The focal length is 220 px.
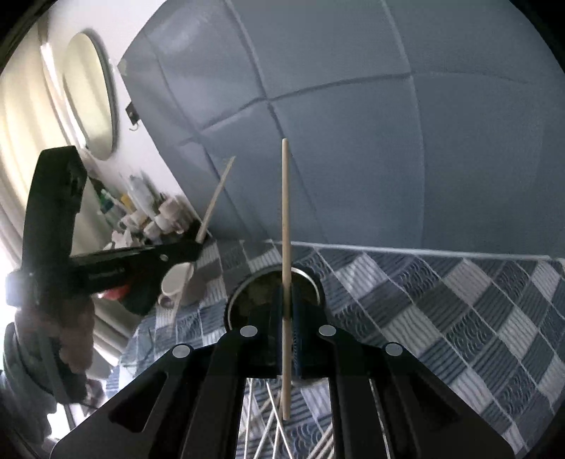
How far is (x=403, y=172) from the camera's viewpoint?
27.2 cm

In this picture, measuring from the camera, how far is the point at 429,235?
0.322m

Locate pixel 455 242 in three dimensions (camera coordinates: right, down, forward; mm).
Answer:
(313, 14, 301)

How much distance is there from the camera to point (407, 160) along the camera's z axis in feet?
0.844

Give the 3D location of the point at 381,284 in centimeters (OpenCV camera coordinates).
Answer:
(17.6, 8.7, 35.2)

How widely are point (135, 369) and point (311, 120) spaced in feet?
2.073

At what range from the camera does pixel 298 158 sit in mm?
341

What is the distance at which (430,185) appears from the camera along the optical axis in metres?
0.263

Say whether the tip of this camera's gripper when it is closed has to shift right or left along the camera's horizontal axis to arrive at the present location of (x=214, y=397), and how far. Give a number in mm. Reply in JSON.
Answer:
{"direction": "left", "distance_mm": 21}

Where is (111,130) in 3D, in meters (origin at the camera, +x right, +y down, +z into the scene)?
(-0.561, -0.342, 0.485)

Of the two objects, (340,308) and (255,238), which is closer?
(340,308)

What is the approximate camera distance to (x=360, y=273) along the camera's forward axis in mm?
386

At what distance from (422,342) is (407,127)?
30.4 centimetres

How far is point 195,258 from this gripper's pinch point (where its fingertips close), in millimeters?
99

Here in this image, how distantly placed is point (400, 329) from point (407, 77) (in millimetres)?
351

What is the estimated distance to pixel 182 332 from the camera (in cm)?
41.5

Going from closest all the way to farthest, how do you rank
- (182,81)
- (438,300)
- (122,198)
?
(438,300), (182,81), (122,198)

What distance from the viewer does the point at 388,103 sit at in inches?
8.50

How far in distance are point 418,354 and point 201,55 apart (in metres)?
0.589

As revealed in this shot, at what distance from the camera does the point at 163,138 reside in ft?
1.477

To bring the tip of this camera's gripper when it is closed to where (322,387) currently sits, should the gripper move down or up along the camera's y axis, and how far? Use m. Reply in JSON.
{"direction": "down", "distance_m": 0.185}

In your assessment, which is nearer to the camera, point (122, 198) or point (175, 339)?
point (175, 339)

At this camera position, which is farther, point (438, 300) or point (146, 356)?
point (146, 356)

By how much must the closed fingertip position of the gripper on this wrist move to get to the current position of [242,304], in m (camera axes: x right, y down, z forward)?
(-0.046, 0.042, 0.105)

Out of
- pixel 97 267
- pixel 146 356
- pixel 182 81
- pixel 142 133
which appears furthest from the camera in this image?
pixel 142 133

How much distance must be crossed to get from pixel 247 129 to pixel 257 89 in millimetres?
76

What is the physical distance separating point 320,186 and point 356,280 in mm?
183
